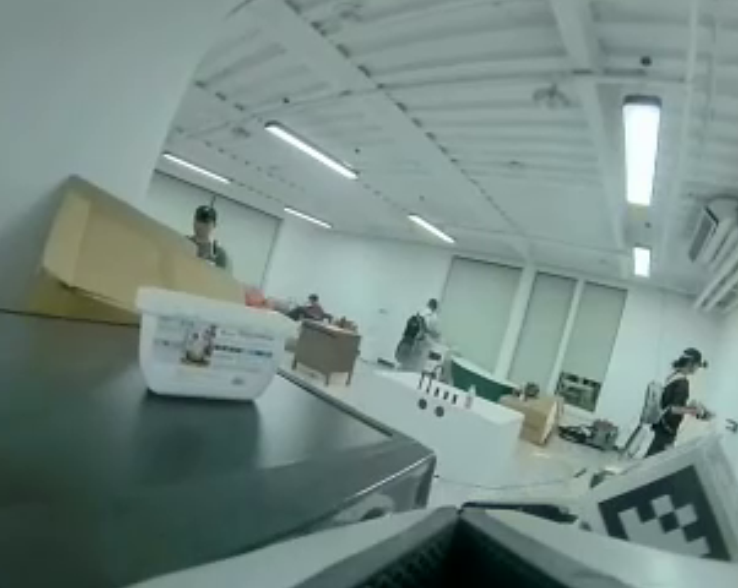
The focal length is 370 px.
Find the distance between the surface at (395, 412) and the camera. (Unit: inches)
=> 133.7 in
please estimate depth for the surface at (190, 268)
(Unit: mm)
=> 1025 mm
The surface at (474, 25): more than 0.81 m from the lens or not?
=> yes
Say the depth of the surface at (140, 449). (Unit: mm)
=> 247 mm
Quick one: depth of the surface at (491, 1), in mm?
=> 1579 mm
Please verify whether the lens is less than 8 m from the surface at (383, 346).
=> yes
